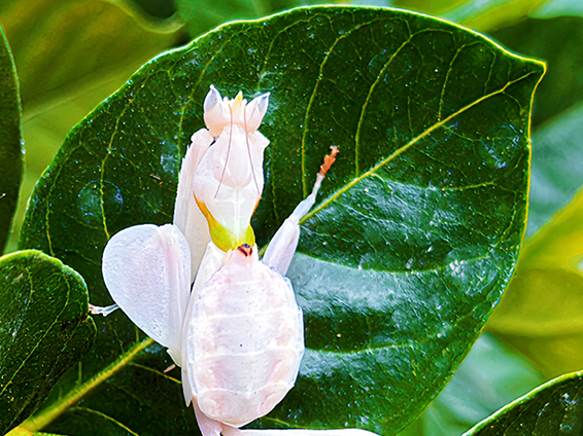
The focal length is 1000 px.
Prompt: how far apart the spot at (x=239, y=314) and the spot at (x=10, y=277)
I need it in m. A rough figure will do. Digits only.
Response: 0.03

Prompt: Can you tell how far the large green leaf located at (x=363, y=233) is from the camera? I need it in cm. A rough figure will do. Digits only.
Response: 13

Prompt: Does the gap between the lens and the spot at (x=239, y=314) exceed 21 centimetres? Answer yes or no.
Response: no

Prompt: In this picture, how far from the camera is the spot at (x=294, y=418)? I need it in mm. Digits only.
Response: 132

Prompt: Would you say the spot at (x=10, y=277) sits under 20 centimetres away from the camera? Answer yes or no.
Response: yes

